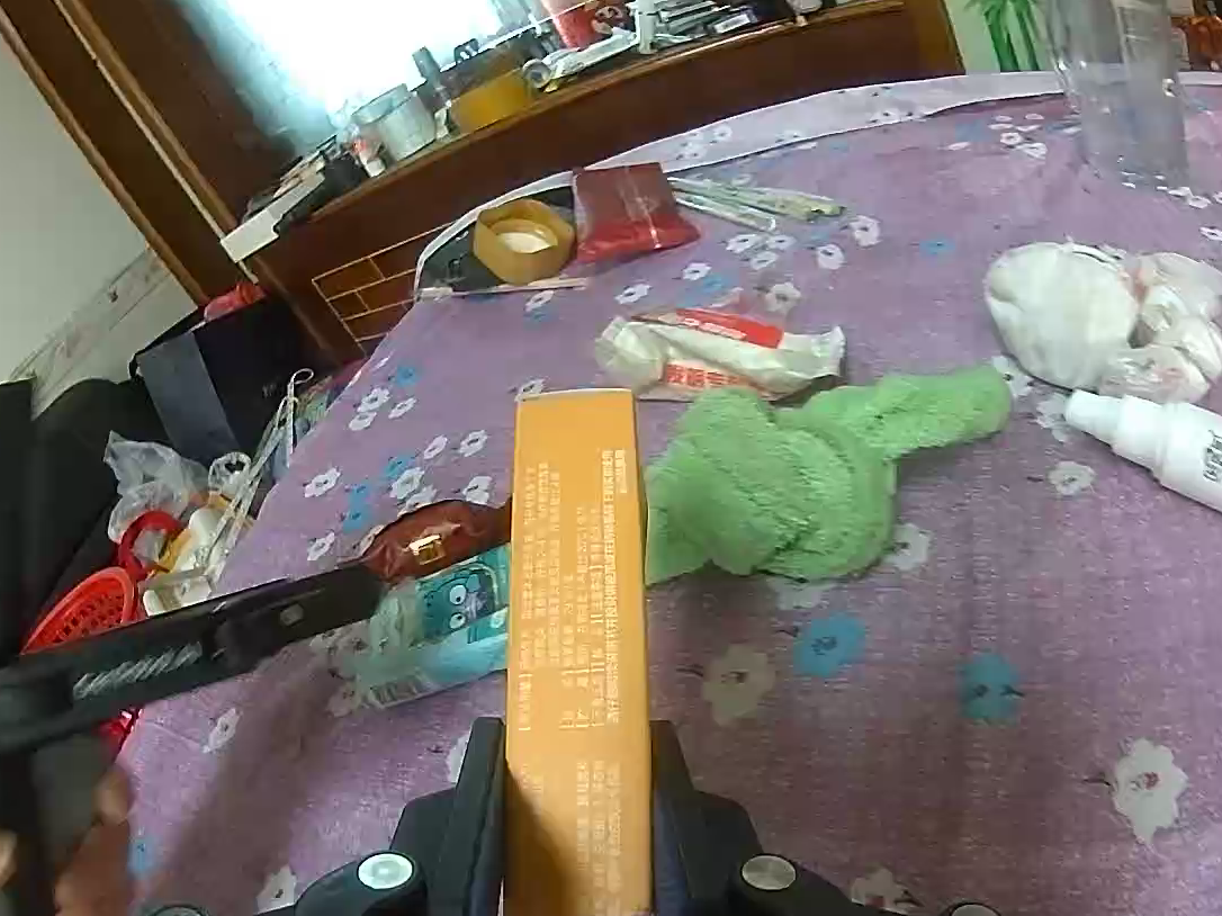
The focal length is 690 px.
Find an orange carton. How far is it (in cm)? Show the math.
Location: (580, 738)
Edge pixels: (509, 665), (646, 665)
Span in the image = 646 − 509 = 137 px
Physical span ≈ 2.3 cm
Distance from the camera = focal length × physical span ÷ span in the image = 690 × 2.3 ÷ 137 = 11.6 cm
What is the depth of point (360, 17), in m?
0.873
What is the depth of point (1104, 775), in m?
0.132
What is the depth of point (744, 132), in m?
0.541
